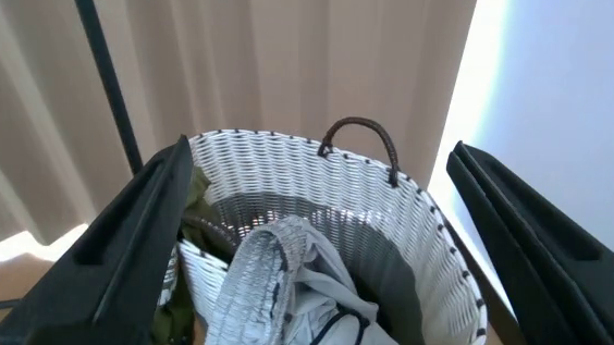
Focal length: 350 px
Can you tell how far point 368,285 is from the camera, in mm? Around 630 mm
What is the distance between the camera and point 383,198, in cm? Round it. Around 55 cm
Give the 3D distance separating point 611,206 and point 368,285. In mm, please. Around 402 mm
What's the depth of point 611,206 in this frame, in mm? Around 568 mm
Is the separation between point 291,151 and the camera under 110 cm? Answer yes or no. Yes
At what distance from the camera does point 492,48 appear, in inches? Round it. Around 29 in
